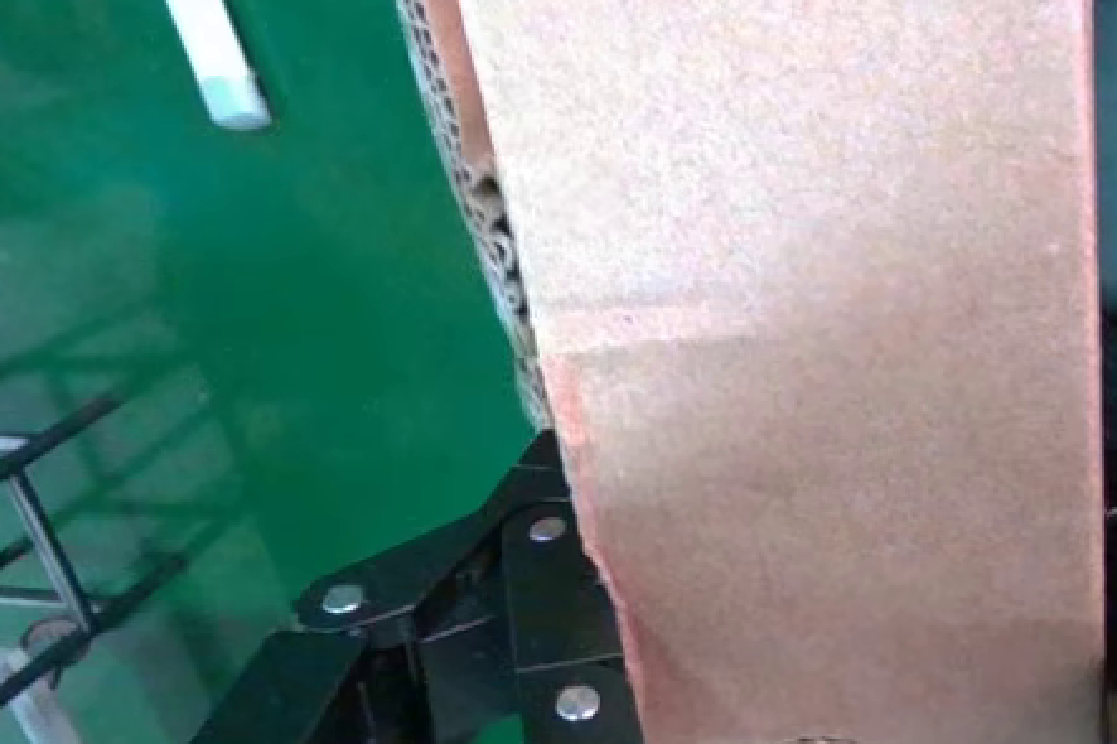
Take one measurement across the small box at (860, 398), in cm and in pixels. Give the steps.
True size ~ 5.6 cm
Endpoints: (562, 455), (1099, 353)
Size in the image = sqrt((1099 - 562)**2 + (455 - 353)**2) = 547 px
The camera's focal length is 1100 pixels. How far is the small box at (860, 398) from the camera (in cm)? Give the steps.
Distance = focal length * true size / size in the image = 1100 * 5.6 / 547 = 11.3 cm
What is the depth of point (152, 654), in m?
1.804
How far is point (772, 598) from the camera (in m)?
0.120
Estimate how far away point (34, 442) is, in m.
1.481
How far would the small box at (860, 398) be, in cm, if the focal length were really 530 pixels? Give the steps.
Distance = focal length * true size / size in the image = 530 * 5.6 / 547 = 5.4 cm
